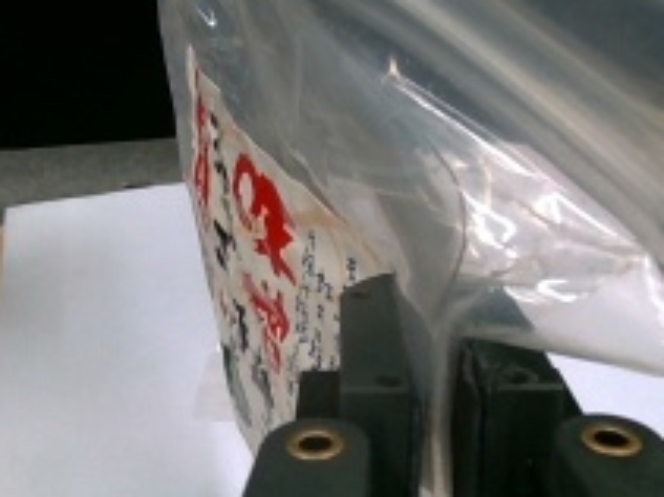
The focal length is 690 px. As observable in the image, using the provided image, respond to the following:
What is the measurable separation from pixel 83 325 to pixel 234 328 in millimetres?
262

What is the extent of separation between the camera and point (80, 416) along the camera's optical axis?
0.370 meters

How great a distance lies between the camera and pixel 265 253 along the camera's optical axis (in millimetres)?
133

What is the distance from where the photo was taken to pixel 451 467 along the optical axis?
0.276ft

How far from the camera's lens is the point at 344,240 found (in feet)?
0.315

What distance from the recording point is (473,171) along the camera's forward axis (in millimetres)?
83

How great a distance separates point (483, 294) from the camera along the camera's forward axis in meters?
0.082

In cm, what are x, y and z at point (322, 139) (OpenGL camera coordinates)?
(-0.1, 1.5, -9.5)

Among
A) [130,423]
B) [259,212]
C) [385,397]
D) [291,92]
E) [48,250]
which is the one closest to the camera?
[385,397]

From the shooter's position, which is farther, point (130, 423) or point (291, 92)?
point (130, 423)

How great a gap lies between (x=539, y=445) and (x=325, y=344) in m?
0.045

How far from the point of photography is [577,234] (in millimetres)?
82

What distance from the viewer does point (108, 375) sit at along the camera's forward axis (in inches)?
15.31

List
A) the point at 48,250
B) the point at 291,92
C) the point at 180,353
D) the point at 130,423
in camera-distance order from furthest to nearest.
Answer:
the point at 48,250, the point at 180,353, the point at 130,423, the point at 291,92

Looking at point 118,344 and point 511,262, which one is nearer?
point 511,262

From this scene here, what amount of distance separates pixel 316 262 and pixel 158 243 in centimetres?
37.2

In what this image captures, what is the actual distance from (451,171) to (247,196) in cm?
6.1

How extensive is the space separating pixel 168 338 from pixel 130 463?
80 mm

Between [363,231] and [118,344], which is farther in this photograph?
[118,344]

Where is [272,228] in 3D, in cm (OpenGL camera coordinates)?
(-1.1, 0.4, -12.4)

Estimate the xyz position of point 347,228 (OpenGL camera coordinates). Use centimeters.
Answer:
(0.2, 0.3, -9.5)

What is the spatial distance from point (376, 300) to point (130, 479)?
29.8 cm

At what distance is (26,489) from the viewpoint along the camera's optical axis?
0.342m
